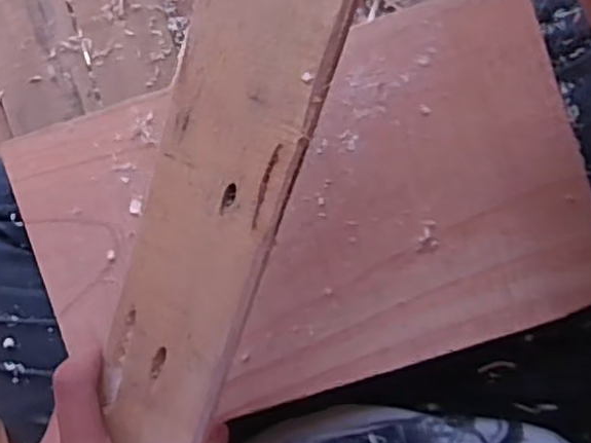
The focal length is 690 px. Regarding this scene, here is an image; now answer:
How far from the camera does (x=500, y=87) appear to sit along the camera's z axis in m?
0.43

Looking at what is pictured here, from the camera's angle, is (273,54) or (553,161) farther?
(553,161)

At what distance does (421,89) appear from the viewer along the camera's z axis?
425 mm

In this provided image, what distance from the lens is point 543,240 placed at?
1.436 feet

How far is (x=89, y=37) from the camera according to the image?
0.62 metres

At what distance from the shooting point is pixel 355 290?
1.390ft

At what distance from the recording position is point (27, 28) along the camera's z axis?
61.3 cm

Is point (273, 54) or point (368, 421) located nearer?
point (273, 54)

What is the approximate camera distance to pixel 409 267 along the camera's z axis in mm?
431

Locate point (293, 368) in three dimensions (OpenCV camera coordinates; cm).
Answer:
(-0.3, 8.8, 42.6)

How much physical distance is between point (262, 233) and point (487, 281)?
198 millimetres

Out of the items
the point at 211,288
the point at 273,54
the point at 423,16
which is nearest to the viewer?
the point at 273,54

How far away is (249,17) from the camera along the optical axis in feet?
0.86

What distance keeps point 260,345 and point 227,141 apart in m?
0.18

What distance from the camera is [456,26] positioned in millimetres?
426

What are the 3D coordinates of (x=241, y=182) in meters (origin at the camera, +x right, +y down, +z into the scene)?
(-0.023, -0.016, 0.280)

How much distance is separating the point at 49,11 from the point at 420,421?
475 millimetres

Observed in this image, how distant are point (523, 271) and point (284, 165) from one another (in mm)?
217

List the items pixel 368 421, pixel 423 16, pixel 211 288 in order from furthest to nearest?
1. pixel 368 421
2. pixel 423 16
3. pixel 211 288

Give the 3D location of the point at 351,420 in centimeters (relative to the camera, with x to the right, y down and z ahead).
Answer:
(3.5, 13.4, 48.5)

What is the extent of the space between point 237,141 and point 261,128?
1.1 cm

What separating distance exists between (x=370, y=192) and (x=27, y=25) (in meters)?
0.39
